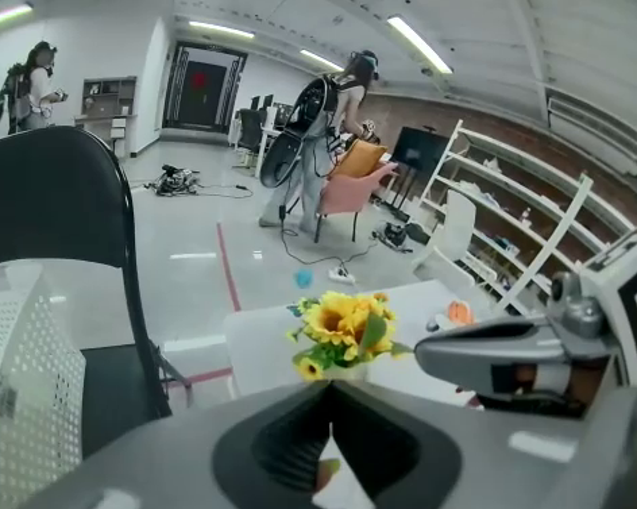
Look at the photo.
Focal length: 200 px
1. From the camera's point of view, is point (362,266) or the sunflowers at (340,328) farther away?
Point (362,266).
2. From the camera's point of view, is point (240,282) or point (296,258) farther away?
Point (296,258).
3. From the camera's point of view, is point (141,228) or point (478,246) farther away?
Point (478,246).
